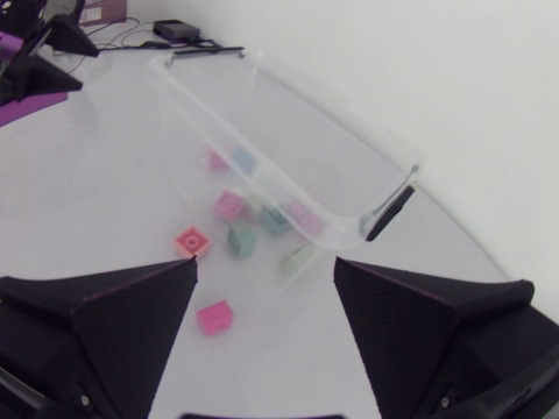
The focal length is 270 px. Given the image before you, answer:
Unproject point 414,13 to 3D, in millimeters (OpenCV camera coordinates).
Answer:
(283, -396, 379)

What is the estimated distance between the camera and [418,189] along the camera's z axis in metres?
0.54

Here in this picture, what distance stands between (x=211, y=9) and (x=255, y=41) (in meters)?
0.30

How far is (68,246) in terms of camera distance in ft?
0.82

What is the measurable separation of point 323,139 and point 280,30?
20.52 inches

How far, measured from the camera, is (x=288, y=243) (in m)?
0.21

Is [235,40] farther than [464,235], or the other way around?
[235,40]

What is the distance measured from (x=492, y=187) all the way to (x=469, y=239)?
0.13 metres

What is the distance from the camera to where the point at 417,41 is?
409mm

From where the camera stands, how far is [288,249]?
0.22 m

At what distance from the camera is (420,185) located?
0.55 meters

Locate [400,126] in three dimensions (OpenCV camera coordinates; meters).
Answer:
(0.272, -0.183, 0.530)

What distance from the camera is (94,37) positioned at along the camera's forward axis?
2.445 feet

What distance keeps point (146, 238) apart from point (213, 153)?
0.513 ft

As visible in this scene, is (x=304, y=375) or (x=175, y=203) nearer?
(x=304, y=375)

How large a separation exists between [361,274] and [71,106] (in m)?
0.64

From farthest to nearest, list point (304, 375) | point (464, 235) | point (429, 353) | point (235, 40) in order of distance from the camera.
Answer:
point (235, 40) → point (464, 235) → point (304, 375) → point (429, 353)

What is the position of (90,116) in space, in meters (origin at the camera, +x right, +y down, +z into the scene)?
(-0.382, -0.183, 0.412)

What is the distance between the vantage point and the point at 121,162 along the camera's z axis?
361mm

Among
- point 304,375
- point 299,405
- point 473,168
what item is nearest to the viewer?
point 299,405

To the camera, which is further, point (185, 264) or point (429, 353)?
point (185, 264)

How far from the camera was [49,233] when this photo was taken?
249mm

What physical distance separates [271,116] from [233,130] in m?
0.21
